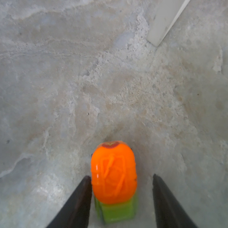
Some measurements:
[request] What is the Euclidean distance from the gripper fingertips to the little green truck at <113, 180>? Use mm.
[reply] Close to 26 millimetres.
